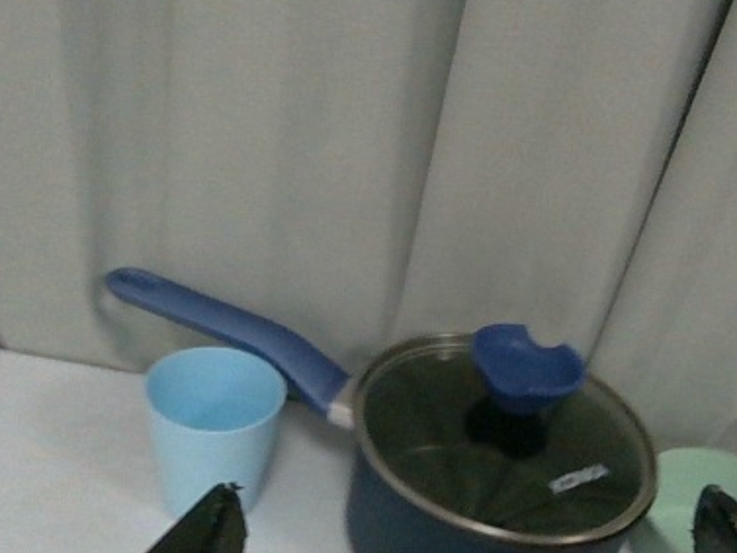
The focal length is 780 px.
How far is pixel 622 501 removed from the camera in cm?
37.9

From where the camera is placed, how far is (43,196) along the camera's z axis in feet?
1.50

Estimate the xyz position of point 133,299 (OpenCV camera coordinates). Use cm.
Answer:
(-14.1, 1.5, 47.3)

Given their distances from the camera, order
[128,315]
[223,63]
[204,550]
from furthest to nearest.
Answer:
[128,315]
[223,63]
[204,550]

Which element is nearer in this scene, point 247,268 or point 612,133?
point 612,133

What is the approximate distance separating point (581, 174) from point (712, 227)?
0.255 ft

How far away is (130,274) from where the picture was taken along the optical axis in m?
0.48

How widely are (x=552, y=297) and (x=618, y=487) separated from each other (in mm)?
129

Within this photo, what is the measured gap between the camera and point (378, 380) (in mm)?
439

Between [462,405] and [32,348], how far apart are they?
1.012 feet

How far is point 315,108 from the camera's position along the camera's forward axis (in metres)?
0.42

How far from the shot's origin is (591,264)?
455 mm

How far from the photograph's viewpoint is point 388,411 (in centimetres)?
41.5

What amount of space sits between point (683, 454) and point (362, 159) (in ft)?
0.92

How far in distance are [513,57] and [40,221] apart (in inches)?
11.29

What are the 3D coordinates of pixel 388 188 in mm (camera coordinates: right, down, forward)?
(11, -49, 444)

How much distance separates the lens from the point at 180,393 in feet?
1.47

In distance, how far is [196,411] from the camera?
457mm

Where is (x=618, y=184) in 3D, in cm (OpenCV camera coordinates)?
(13.6, -5.0, 42.5)

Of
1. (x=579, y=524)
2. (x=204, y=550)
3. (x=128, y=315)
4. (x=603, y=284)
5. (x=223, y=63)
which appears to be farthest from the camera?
(x=128, y=315)

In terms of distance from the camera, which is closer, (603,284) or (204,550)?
(204,550)

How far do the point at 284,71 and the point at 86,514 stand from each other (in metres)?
0.27
